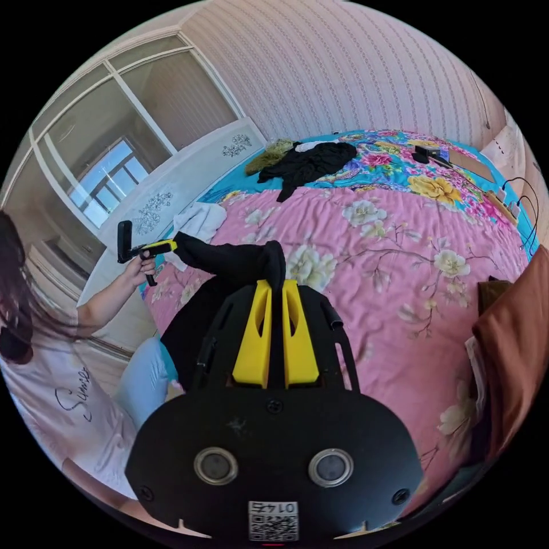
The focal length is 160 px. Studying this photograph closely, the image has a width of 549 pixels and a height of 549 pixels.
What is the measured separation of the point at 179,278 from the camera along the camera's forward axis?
60.5cm

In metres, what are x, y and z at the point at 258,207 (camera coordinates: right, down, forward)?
(-0.071, -0.301, 0.632)

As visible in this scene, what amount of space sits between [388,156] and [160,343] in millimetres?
1303

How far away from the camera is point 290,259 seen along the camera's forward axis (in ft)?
1.386

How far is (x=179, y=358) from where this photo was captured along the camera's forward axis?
36.2cm

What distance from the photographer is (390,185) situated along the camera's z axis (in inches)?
16.18

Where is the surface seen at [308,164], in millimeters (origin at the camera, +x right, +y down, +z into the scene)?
(167, -575, 670)

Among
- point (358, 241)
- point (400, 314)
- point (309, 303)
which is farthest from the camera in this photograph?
point (358, 241)

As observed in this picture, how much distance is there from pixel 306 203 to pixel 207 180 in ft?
3.708

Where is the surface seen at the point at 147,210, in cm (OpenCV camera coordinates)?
(-97.2, -52.2, 92.0)

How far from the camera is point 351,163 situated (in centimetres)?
58.8

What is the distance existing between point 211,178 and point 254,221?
101.1cm

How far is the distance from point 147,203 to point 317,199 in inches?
48.16

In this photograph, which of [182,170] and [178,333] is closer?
[178,333]

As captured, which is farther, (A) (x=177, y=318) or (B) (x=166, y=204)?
(B) (x=166, y=204)

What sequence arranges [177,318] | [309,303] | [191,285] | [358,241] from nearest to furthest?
[309,303], [358,241], [177,318], [191,285]

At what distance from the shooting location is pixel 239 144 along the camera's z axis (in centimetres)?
123.1

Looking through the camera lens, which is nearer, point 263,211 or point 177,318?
point 177,318

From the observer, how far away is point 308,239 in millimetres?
426

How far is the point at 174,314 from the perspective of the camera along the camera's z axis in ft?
1.659

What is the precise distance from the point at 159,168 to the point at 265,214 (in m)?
1.106

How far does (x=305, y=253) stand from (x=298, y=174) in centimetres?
48.5

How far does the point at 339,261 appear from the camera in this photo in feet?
1.145
